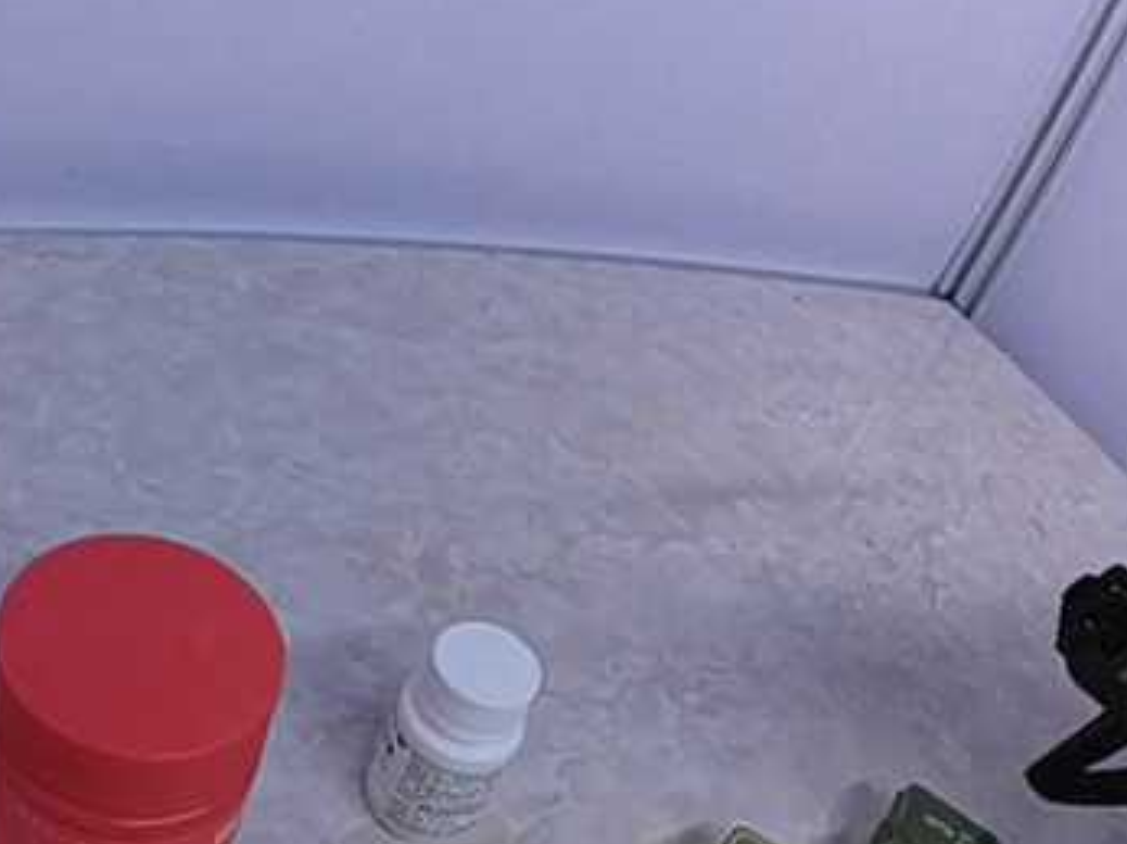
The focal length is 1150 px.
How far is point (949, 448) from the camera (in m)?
0.61
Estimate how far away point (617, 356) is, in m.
0.56
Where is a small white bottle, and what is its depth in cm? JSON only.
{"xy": [457, 725], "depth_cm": 28.0}
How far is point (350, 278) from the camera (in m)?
0.53
